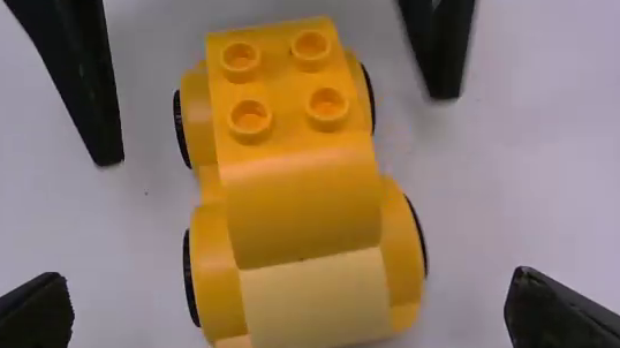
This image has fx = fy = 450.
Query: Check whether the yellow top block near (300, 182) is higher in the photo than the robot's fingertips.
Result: yes
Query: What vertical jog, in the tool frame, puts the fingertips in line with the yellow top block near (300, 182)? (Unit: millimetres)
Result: up by 24 mm
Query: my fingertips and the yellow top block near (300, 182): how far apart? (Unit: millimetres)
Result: about 25 mm
